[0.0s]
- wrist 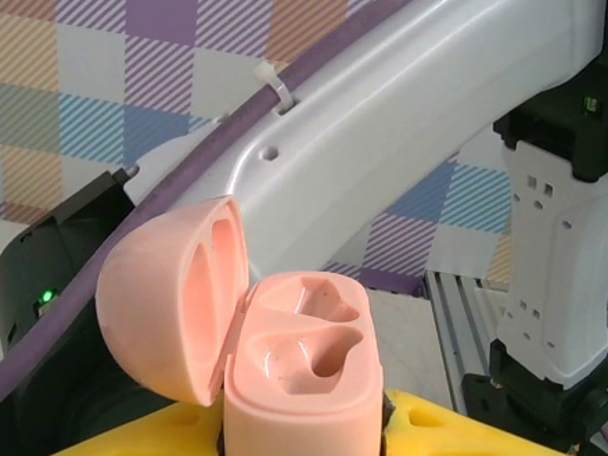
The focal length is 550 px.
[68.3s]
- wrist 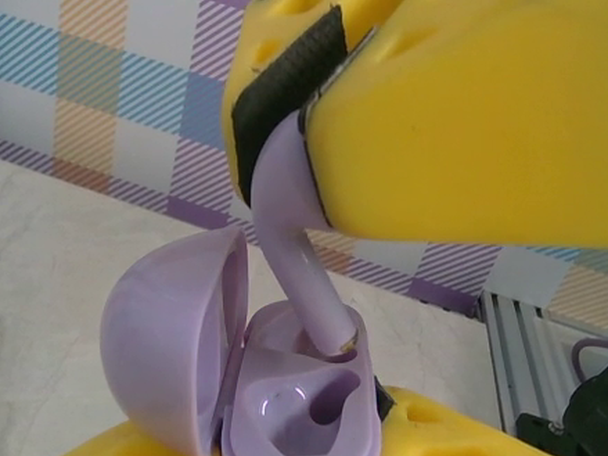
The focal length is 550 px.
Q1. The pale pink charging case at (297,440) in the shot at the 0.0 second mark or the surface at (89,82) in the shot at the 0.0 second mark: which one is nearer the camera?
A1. The pale pink charging case at (297,440) in the shot at the 0.0 second mark

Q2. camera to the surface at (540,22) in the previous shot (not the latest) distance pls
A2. About 19.0 centimeters

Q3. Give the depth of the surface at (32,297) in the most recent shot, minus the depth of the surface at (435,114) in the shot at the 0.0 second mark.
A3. 31.3 centimeters

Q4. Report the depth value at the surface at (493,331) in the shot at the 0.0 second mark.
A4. About 66.6 centimeters

